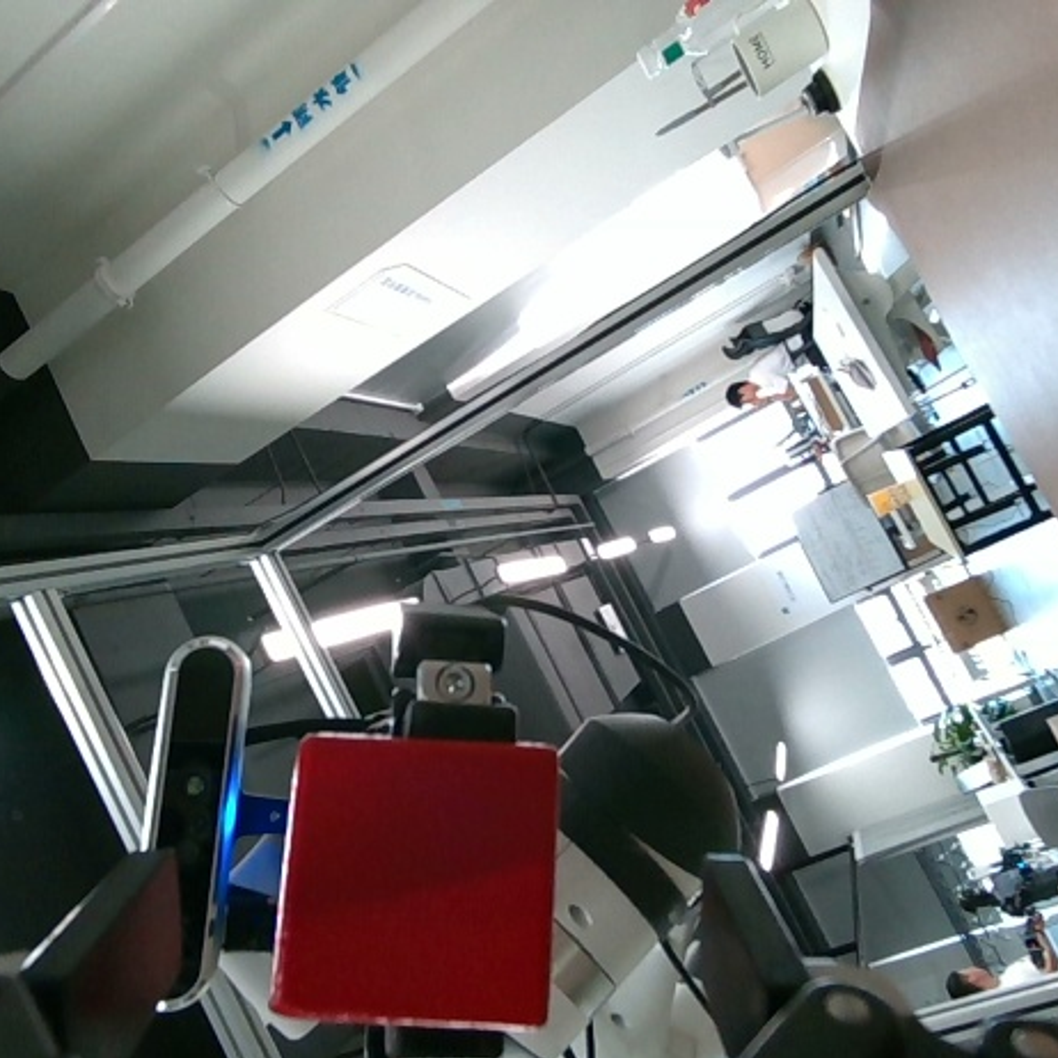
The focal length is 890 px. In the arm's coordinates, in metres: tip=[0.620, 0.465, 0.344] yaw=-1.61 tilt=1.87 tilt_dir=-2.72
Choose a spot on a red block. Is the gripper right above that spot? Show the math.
Red block: pixel (422, 841)
Where the gripper would land: (448, 876)
Error right in the picture ≈ 0.000 m
Error up in the picture ≈ -0.010 m, after correcting for the viewing angle (in raw pixels, the point is above the landing spot)
Picture right, in the arm's axes = (cos(yaw), sin(yaw)) = (cos(-1.61), sin(-1.61)) = (-0.039, -0.999)
Picture up, in the arm's axes = (-sin(yaw), cos(yaw)) = (0.999, -0.039)
Move = error right × picture right + error up × picture up = 0.000 × (-0.039, -0.999) + (-0.010) × (0.999, -0.039) = (-0.010, 0.000) m
Goal = tip + move = (0.620, 0.465) + (-0.010, 0.000) = (0.610, 0.465) m
Length of the move = √((-0.010)² + 0.000²) = 0.010 m
Lined up (within 0.02 m)? 0.010 < 0.02, so yes
